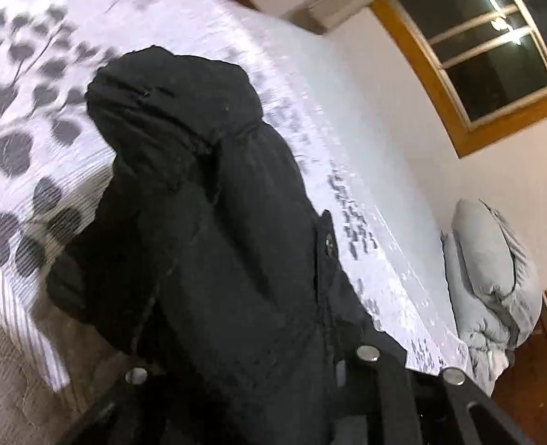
How far does the camera sit from the point at (364,130)? (Unit: inches) Just the number.
33.1

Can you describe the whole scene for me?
A crumpled black garment, possibly a pair of pants, lies on a pale surface patterned with dark spots, which looks like a bed. Grey bunched-up fabric is on the right, and a wood-framed window or glass panel is at the upper right. Dark gripper parts show along the bottom edge.

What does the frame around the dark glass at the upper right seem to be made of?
It seems to be made of wood.

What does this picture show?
It shows a rumpled black piece of clothing on a light patterned bedcover, seen from just above a gripper.

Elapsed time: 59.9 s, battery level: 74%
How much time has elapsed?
59.9 seconds

